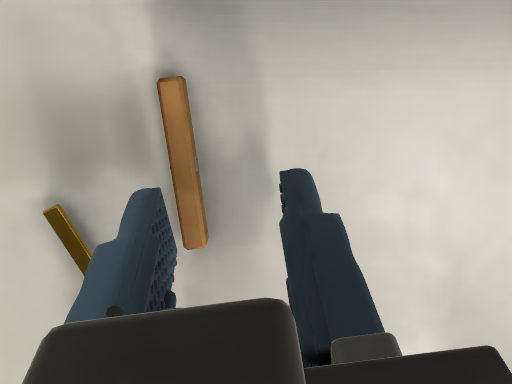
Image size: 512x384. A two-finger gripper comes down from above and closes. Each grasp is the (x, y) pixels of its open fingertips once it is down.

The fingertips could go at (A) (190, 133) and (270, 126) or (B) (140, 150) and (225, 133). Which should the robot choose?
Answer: B

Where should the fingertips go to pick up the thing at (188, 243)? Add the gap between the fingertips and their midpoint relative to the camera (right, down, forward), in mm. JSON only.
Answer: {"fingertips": [[147, 167], [225, 159]], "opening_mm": 33, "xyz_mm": [-30, -12, 190]}

